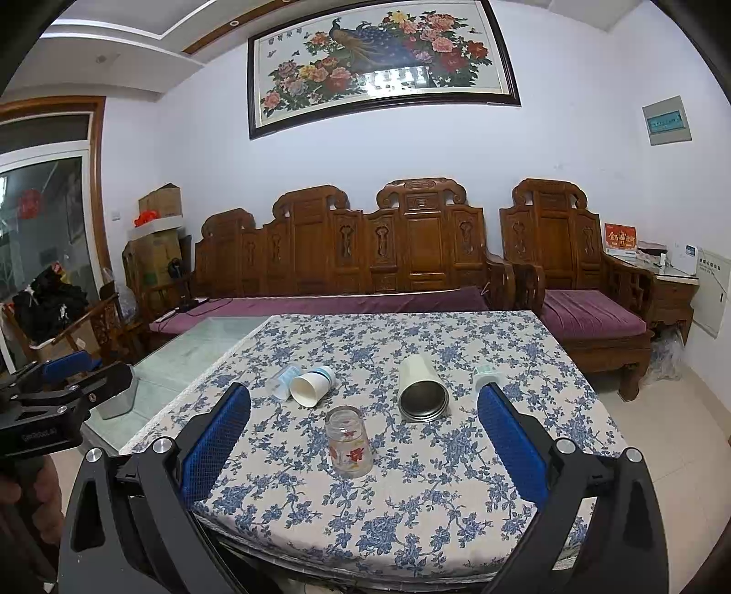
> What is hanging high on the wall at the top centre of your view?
A framed picture of a peacock and flowers
> Determine whether the blue flower cloth at <457, 517> is positioned at a distance of less than 0.15 metres from the camera. Return a boolean.
false
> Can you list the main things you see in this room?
I see a table with a patterned cloth, several cups and a jar, a long seat and an armchair with purple cushions, a framed picture, cardboard boxes, a small side cabinet and gripper jaws.
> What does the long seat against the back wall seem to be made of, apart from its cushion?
It seems to be made of carved brown wood.
